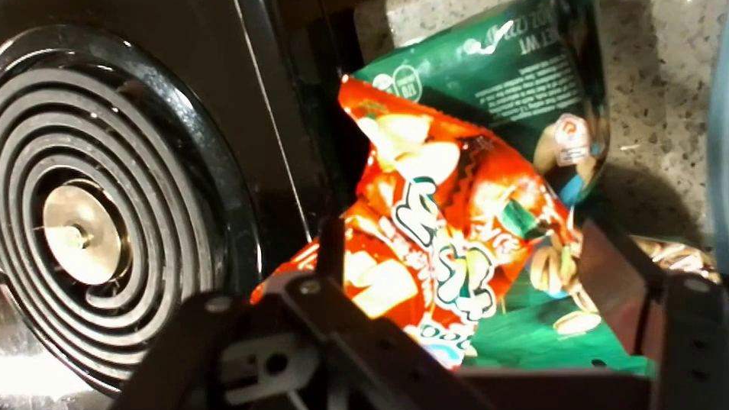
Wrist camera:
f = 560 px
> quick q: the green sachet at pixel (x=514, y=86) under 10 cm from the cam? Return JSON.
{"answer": false}
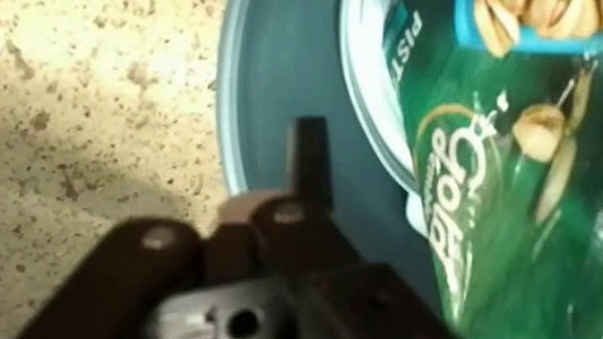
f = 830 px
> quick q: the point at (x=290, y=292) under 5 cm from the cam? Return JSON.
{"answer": false}
